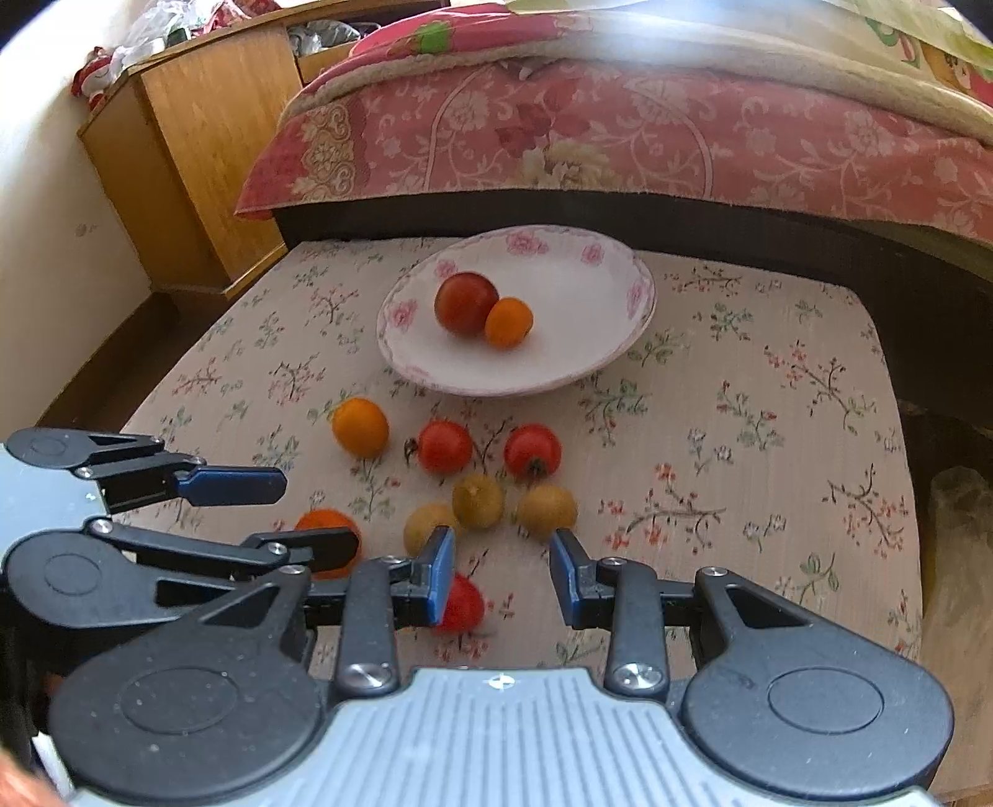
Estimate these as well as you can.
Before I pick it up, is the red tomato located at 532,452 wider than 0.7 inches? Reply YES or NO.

YES.

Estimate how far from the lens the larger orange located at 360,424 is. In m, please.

0.247 meters.

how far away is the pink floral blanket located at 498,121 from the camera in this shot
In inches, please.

12.7 inches.

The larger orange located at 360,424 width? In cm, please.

3.6 centimeters.

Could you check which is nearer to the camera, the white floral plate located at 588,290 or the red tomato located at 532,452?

The red tomato.

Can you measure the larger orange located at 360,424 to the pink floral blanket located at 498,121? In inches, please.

10.8 inches.

